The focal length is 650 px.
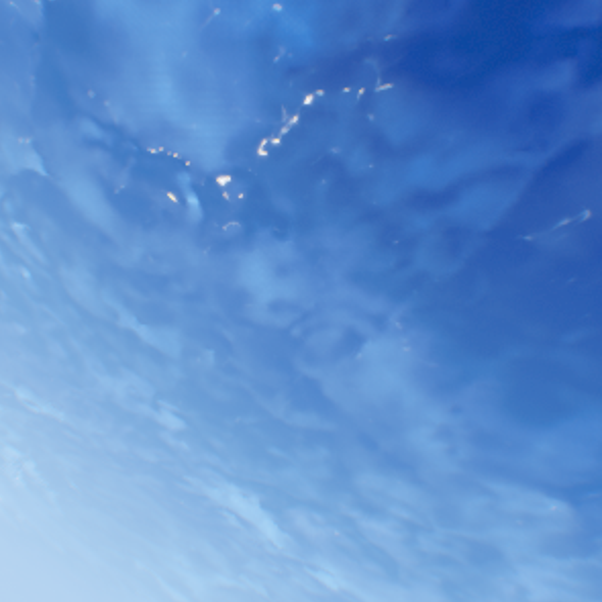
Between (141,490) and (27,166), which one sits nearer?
(27,166)

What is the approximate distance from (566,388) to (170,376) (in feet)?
35.1

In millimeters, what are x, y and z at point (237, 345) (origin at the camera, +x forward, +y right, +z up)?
(15141, -1474, -951)

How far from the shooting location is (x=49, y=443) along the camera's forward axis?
29.4m

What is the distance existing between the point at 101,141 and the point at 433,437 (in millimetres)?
8945

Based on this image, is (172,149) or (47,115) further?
(47,115)

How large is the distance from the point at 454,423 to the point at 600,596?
5.95 meters

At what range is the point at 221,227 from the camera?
1220cm

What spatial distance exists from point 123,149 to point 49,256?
18.8 ft

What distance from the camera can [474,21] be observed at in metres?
7.16

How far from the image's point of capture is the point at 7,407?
93.7 ft

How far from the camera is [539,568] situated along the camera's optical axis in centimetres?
1585

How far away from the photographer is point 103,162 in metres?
12.5

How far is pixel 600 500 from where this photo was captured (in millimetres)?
12781

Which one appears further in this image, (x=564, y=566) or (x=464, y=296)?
(x=564, y=566)

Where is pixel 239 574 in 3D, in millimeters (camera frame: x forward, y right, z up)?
(29195, -2660, -11443)

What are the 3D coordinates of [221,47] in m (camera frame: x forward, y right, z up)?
(9.10, -1.16, 3.69)

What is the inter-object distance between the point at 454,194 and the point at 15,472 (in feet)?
116

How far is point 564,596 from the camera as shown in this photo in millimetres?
16291

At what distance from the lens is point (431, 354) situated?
11972mm

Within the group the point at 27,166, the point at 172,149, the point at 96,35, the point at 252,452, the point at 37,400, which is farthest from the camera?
the point at 37,400

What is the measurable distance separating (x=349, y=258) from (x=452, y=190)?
2548 millimetres

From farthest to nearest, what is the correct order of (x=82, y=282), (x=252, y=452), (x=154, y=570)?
(x=154, y=570), (x=252, y=452), (x=82, y=282)
